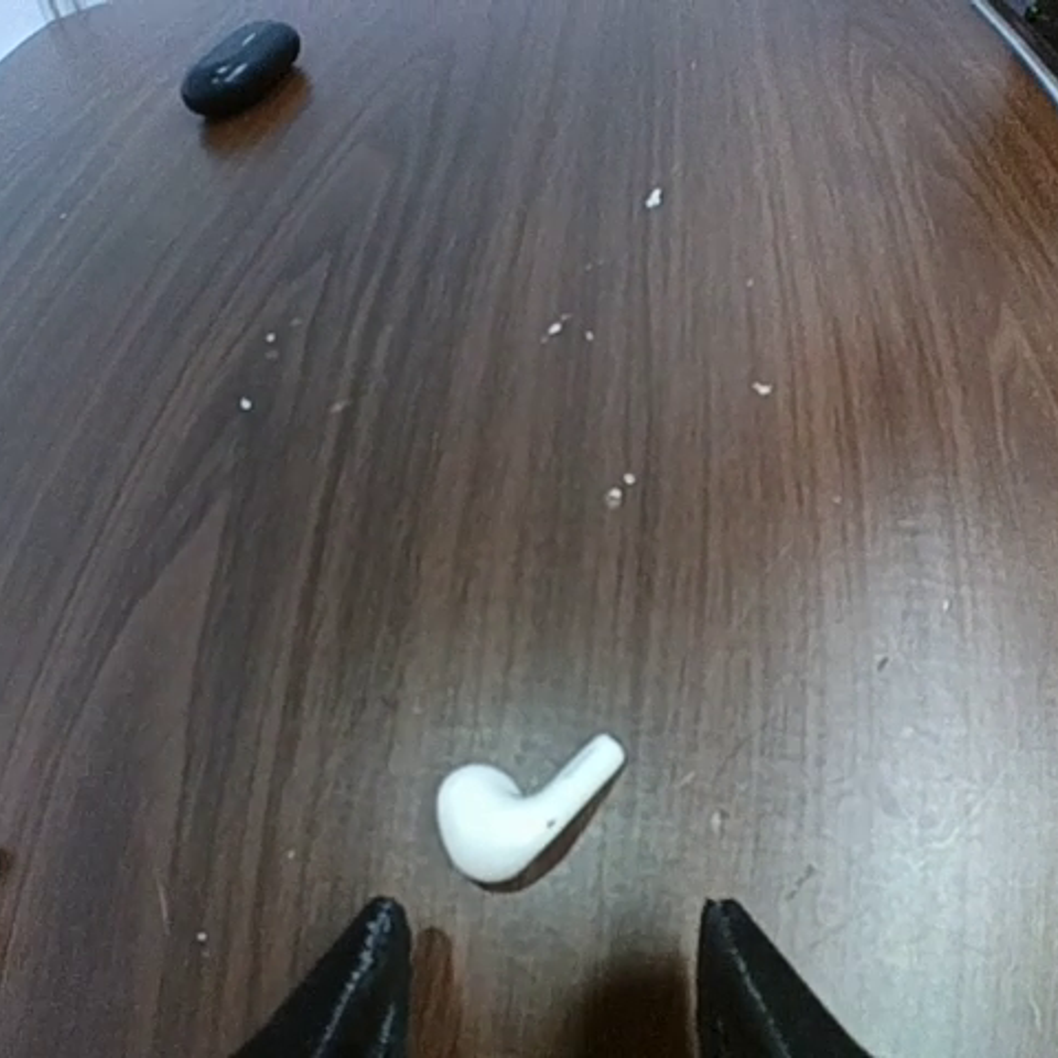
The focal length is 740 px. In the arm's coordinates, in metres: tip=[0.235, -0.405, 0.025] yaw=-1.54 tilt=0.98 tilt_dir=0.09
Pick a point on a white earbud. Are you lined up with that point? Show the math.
White earbud: pixel (494, 827)
Spot straight below the gripper: (561, 939)
Offset right in the image ~ -0.009 m
Offset up in the image ~ 0.017 m
Image right, in the arm's axes = (cos(yaw), sin(yaw)) = (cos(-1.54), sin(-1.54)) = (0.031, -1.000)
Image up, in the arm's axes = (-sin(yaw), cos(yaw)) = (1.000, 0.031)
Move = offset right * image right + offset up * image up = -0.009 * (0.031, -1.000) + 0.017 * (1.000, 0.031) = (0.017, 0.010) m
Target = tip + move = (0.235, -0.405) + (0.017, 0.010) = (0.252, -0.395) m
Length of the move = sqrt(0.017**2 + 0.010**2) = 0.01972 m
Lined up (within 0.02 m)? 0.01972 < 0.02, so yes
